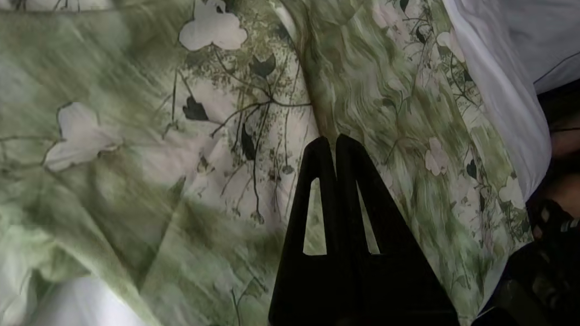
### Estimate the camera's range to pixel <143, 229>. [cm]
20.0 centimetres

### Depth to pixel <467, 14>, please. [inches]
20.1 inches

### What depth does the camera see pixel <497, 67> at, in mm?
526 millimetres

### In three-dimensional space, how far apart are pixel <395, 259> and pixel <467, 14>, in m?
0.543 metres

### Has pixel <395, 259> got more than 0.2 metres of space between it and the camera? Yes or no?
no

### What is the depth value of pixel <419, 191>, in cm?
37.5 centimetres

